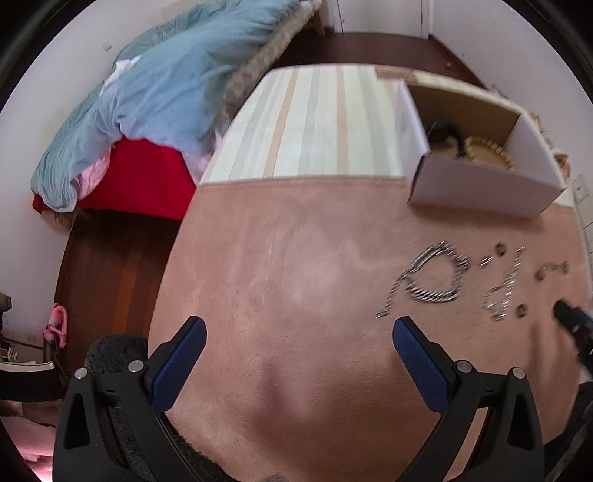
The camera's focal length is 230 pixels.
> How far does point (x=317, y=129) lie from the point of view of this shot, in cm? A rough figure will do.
about 26 cm
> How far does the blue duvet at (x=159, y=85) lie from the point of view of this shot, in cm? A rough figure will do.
about 24 cm
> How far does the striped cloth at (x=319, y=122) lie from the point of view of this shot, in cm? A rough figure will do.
about 26 cm
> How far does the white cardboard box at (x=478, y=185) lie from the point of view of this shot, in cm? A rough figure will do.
about 14 cm
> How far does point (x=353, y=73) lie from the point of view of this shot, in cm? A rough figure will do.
about 30 cm
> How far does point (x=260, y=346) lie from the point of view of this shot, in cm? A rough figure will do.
about 18 cm
